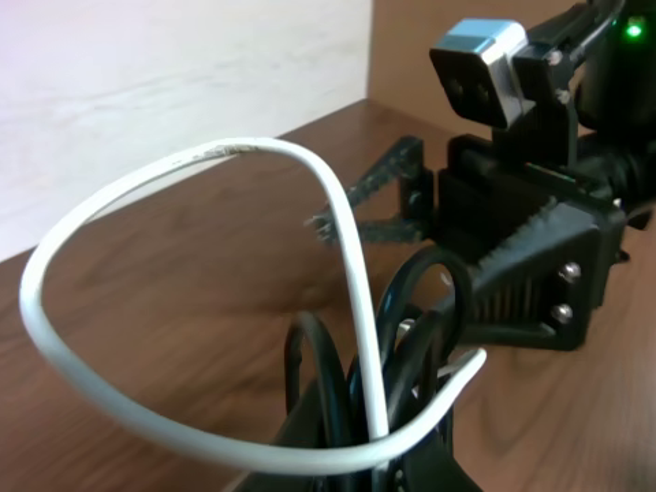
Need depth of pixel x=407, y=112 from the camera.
95.3 cm
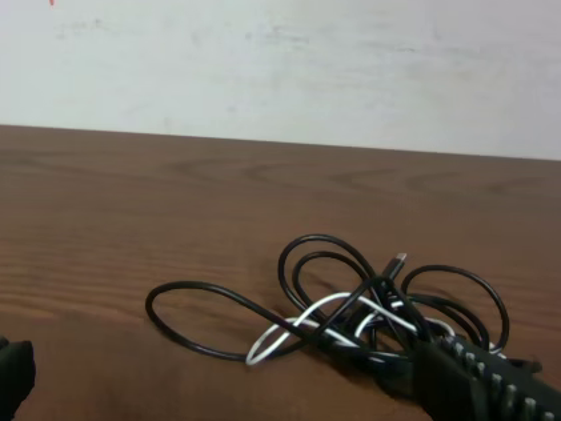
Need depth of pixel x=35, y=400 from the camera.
24.3 cm
